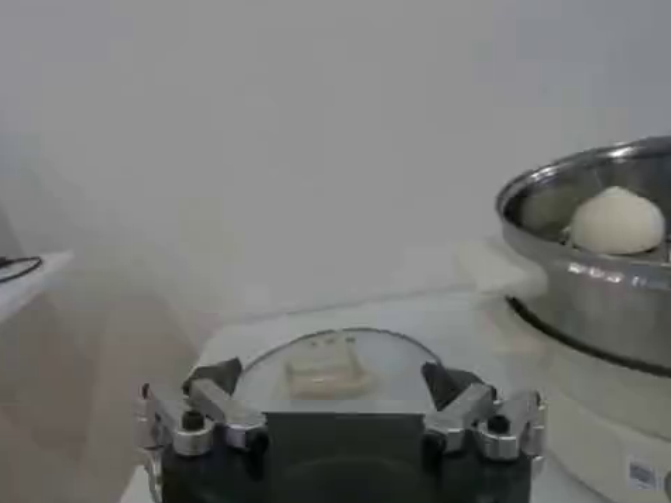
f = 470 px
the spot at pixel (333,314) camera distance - 75.3 centimeters.
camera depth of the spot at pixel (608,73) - 60.0 centimeters.
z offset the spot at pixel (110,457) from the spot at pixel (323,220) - 25.8 centimeters.
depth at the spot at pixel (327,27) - 62.0 centimeters.
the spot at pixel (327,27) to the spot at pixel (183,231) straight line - 38.4 centimeters.
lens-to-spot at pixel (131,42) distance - 65.1 centimeters.
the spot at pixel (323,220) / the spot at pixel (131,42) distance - 37.9 centimeters.
